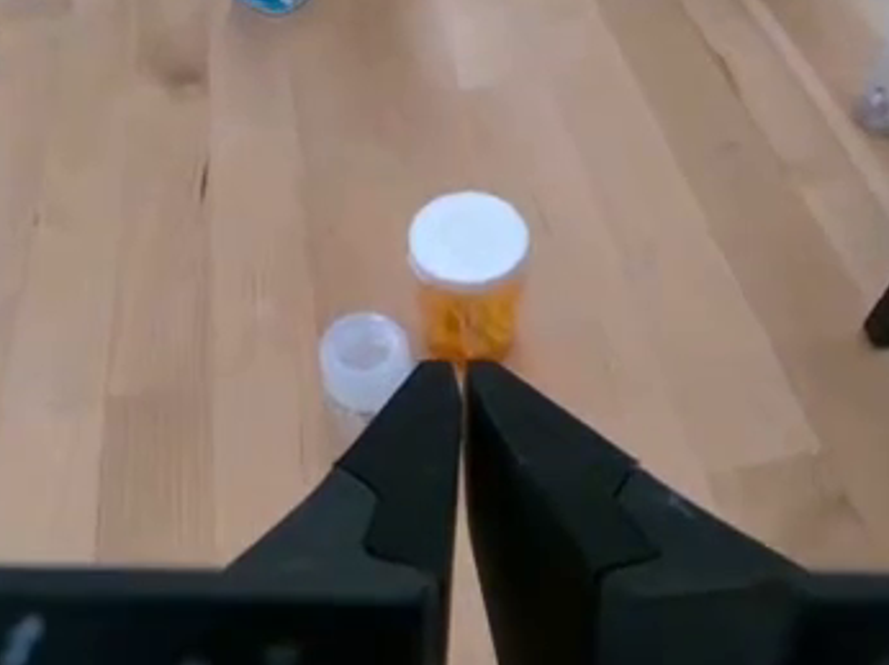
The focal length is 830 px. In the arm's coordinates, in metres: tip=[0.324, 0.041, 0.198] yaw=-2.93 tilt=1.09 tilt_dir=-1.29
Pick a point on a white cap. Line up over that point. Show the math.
White cap: pixel (466, 276)
Spot straight below the gripper: below the picture
Offset right in the picture ≈ 0.007 m
Offset up in the picture ≈ 0.139 m
Picture right, in the arm's axes = (cos(yaw), sin(yaw)) = (cos(-2.93), sin(-2.93)) = (-0.978, -0.210)
Picture up, in the arm's axes = (-sin(yaw), cos(yaw)) = (0.210, -0.978)
Move = offset right × picture right + offset up × picture up = 0.007 × (-0.978, -0.210) + 0.139 × (0.210, -0.978) = (0.022, -0.137) m
New position = tip + move = (0.324, 0.041) + (0.022, -0.137) = (0.346, -0.096) m
Distance to move = √(0.022² + (-0.137)²) = 0.139 m
Lined up before moving (within 0.02 m)? 0.139 ≥ 0.02, so no
